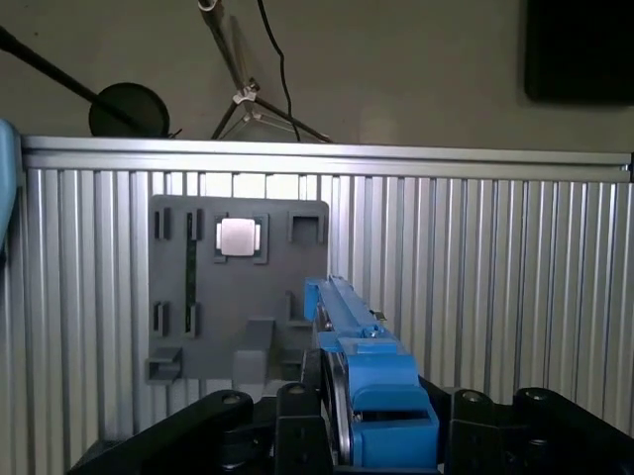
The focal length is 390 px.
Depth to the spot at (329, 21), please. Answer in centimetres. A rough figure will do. 129 centimetres
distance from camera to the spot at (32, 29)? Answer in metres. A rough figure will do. 1.22 metres
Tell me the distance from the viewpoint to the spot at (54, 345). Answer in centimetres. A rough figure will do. 44 centimetres
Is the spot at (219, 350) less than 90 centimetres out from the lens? yes
